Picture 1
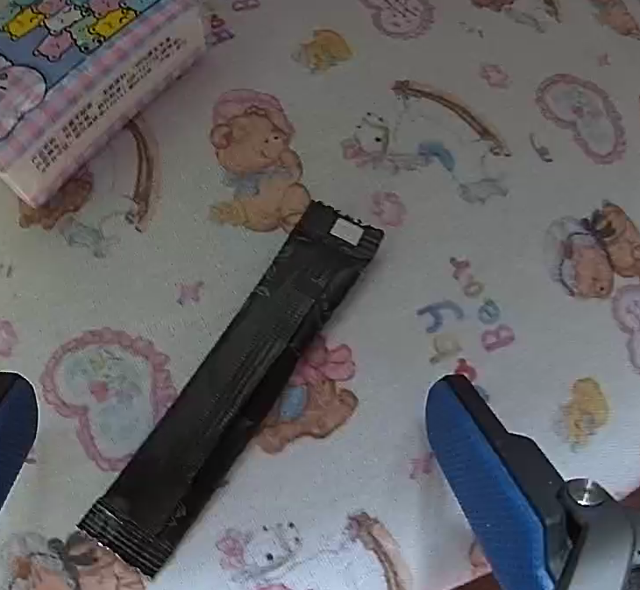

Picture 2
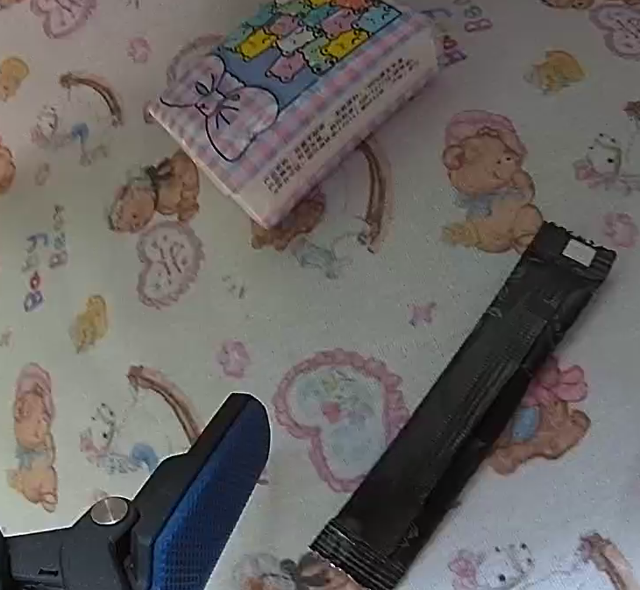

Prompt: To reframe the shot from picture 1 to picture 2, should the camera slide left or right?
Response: left

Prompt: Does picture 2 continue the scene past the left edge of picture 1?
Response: yes

